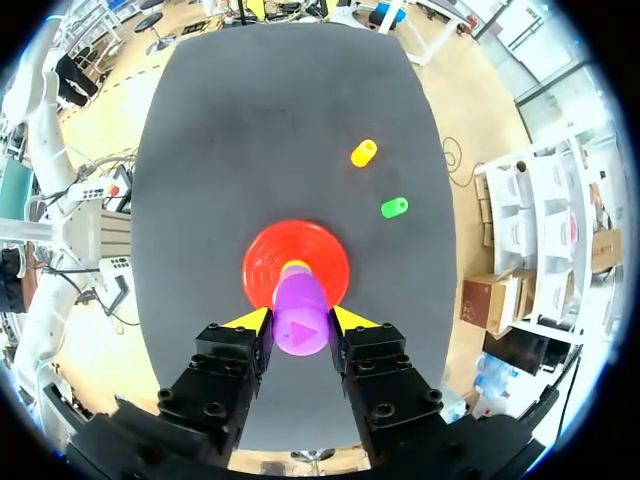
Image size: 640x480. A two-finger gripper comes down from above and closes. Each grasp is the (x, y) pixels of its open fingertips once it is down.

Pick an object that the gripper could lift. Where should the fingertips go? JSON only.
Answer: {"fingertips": [[389, 195], [397, 220]]}

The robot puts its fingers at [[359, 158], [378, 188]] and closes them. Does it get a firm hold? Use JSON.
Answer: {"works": false, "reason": "finger_hits_object"}

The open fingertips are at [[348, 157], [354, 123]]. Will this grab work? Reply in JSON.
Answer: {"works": false, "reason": "slips"}

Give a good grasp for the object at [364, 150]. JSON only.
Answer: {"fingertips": [[351, 145], [374, 163]]}

